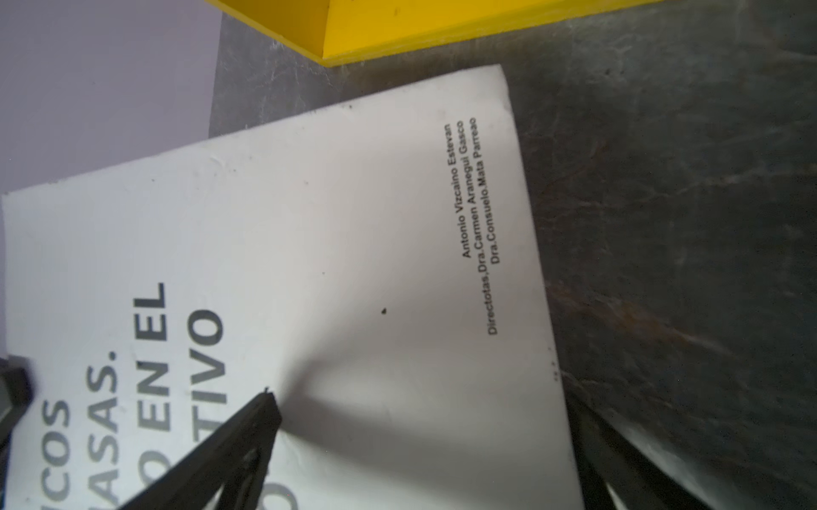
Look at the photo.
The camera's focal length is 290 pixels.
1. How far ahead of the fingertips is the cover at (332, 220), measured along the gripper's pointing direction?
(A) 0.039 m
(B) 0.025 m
B
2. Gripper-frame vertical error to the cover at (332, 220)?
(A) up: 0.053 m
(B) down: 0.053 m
A
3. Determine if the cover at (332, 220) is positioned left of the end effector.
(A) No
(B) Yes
B
